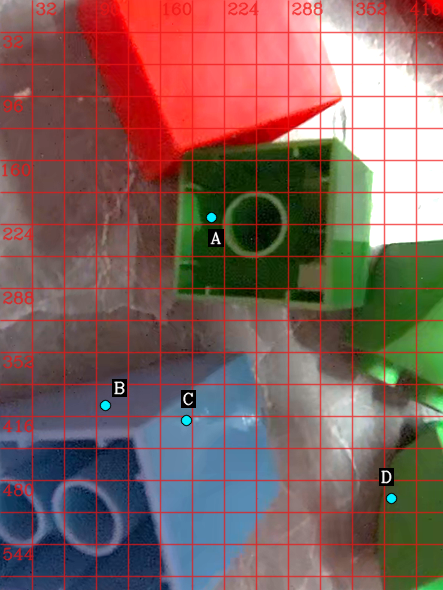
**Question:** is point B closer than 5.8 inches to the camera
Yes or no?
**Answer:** Yes.

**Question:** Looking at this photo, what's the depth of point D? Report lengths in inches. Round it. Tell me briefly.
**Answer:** About 5 inches.

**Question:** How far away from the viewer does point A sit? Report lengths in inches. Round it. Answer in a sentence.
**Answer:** Point A sits about 4 inches away.

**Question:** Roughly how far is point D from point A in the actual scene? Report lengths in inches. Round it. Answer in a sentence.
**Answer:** That's roughly 3 inches.

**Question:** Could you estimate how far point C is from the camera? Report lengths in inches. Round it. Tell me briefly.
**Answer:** 3 inches.

